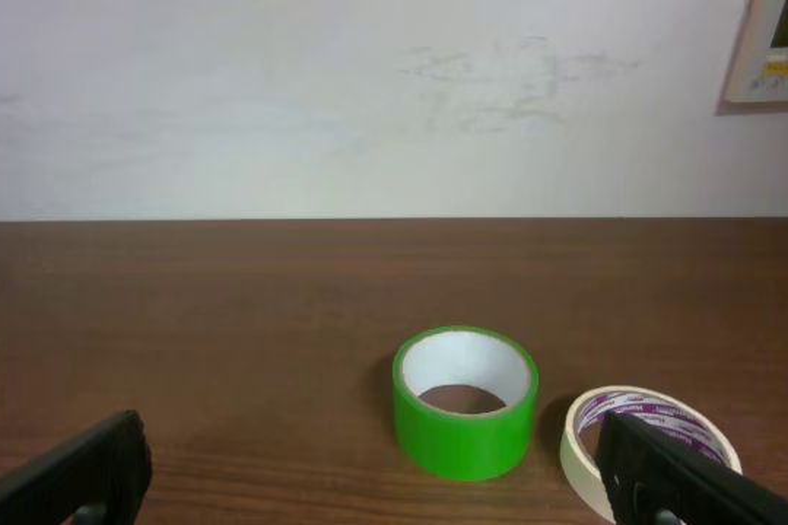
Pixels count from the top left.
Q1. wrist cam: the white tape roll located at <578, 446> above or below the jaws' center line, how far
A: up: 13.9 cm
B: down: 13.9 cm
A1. B: down: 13.9 cm

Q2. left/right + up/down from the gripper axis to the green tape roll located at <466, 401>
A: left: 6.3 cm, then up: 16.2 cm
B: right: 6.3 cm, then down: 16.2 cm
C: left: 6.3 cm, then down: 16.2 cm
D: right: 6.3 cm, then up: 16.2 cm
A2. B: right: 6.3 cm, then down: 16.2 cm

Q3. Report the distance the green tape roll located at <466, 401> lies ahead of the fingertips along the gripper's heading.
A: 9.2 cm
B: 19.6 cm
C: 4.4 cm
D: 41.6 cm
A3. B: 19.6 cm

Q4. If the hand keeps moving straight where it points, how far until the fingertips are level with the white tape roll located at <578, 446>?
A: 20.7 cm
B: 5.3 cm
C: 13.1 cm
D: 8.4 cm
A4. C: 13.1 cm

